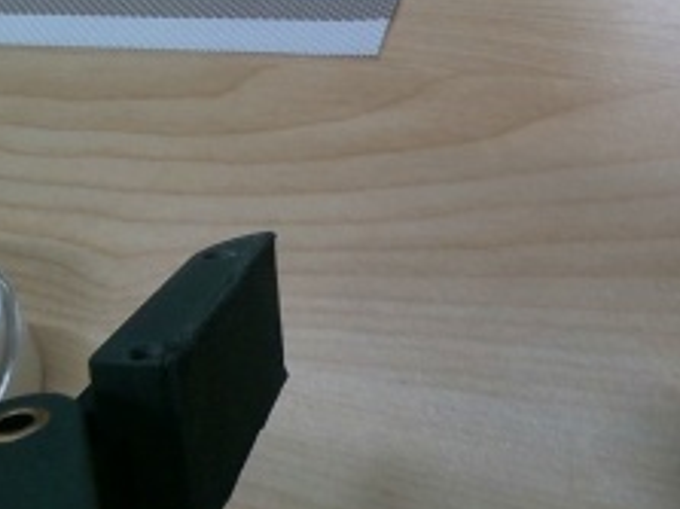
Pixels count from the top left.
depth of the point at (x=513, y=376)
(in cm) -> 12.5 centimetres.
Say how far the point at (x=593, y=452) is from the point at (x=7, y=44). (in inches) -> 8.7 inches.
